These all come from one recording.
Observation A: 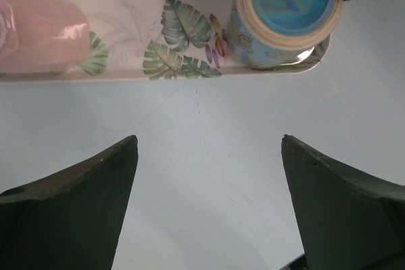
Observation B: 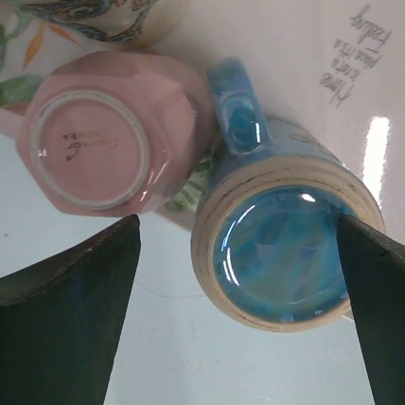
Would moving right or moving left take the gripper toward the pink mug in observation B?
left
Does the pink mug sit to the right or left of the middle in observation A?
left
